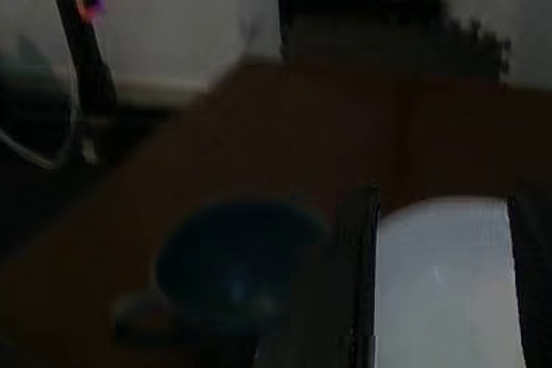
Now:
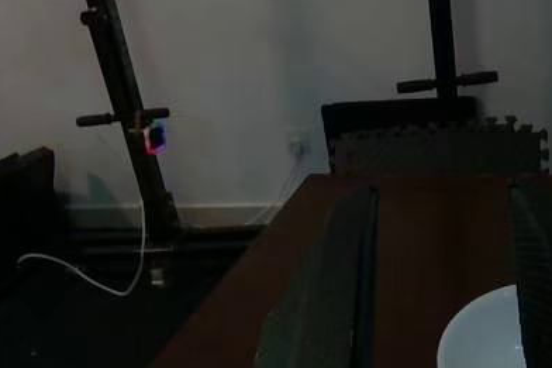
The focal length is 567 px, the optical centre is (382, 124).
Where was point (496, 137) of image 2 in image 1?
[457, 42]
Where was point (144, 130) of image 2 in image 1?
out of view
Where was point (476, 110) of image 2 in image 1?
[440, 11]
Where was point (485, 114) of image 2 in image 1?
[449, 16]
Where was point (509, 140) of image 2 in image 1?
[469, 46]
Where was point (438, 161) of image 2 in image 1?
[394, 59]
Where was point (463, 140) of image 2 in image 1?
[423, 40]
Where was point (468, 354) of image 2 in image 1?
[392, 277]
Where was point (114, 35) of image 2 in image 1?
out of view
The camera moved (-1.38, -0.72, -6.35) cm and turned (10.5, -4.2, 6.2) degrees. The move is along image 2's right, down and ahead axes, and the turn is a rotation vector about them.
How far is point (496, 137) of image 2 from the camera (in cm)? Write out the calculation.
Match in image 1: (457, 42)
Lens distortion: small
With the camera's turn undone = (457, 42) rotated by (-10.5, 4.2, -6.2) degrees = (495, 136)
Parallax in x = 495 − 496 = -1 px, too small to triangulate
Estimated depth ≈ 122.6 cm
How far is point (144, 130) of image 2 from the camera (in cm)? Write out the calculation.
Match in image 1: out of view, so can't triangulate
Estimated depth ≈ 134.2 cm
